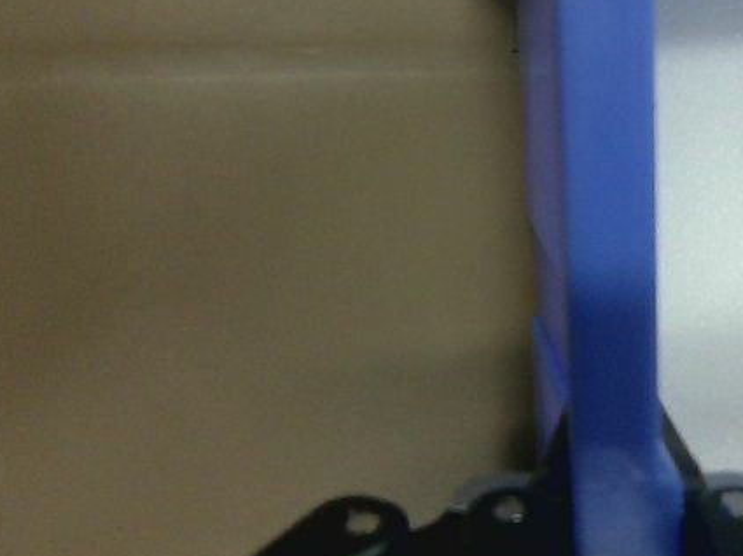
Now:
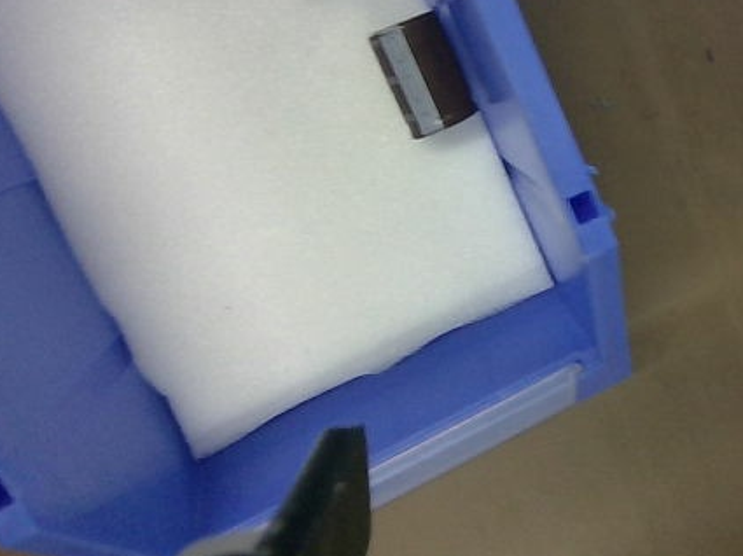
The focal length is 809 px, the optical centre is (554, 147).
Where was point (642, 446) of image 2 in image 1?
out of view
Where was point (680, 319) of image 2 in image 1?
out of view
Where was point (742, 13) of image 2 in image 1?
out of view
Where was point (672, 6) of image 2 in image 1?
out of view
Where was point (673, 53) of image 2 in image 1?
out of view
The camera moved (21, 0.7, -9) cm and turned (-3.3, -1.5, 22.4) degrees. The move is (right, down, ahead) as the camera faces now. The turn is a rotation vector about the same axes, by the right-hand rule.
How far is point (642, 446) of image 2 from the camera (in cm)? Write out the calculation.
In image 1: out of view, so can't triangulate
Depth by eye ~ 42.6 cm
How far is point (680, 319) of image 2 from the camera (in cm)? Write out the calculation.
In image 1: out of view, so can't triangulate
Depth by eye ~ 42.1 cm
